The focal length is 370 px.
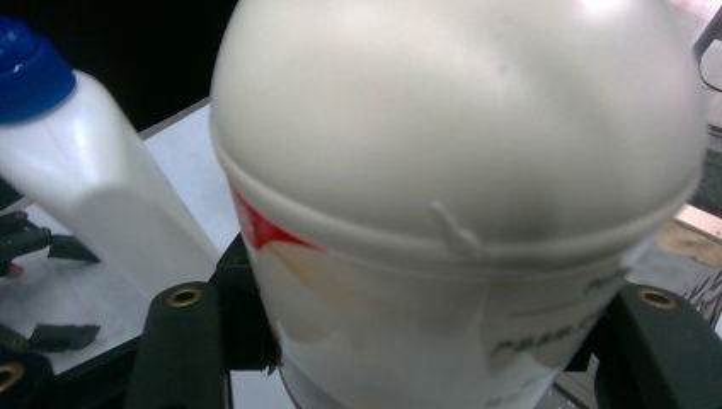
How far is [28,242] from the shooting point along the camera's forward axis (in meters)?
0.30

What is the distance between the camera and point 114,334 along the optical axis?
29.8 centimetres

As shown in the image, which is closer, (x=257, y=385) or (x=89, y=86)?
(x=89, y=86)

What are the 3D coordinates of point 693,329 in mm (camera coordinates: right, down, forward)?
(56, 21, 62)

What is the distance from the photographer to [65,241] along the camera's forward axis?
12.70 inches

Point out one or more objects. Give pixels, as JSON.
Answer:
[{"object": "cream bottle", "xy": [460, 171]}]

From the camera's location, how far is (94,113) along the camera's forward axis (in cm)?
15.1

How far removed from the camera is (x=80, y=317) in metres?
0.31

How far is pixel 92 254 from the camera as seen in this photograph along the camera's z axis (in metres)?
0.34

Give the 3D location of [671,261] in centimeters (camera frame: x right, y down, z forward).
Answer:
(22.3, 4.1, 26.3)

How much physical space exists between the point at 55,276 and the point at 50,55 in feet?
0.92

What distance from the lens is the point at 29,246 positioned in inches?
11.90

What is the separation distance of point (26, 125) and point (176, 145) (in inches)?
12.04

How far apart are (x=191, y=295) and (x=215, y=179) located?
34.9 centimetres

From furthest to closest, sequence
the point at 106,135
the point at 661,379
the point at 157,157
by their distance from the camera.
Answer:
the point at 157,157, the point at 106,135, the point at 661,379

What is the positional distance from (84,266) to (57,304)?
0.04 m

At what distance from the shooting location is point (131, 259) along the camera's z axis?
18.1 cm

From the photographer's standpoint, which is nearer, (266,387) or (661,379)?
(661,379)
